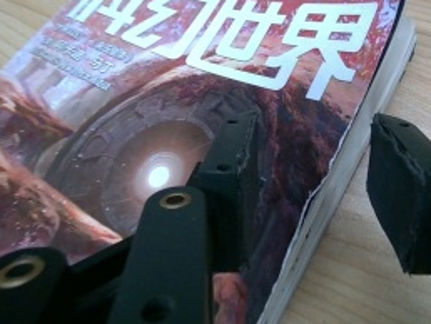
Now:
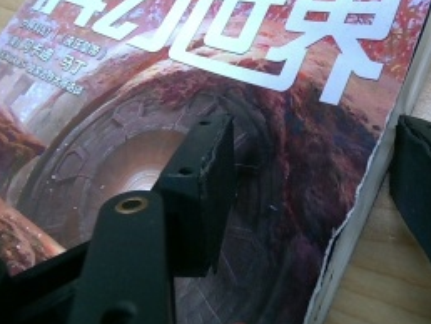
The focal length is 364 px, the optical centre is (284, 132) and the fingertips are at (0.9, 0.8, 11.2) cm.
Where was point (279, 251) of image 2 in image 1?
[266, 212]
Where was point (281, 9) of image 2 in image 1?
[279, 27]
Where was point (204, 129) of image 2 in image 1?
[233, 127]
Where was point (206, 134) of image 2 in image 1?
[236, 132]
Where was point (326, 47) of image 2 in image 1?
[313, 57]
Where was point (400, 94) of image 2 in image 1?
[367, 93]
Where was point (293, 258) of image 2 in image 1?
[277, 216]
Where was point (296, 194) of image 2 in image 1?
[283, 168]
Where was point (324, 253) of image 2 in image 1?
[302, 210]
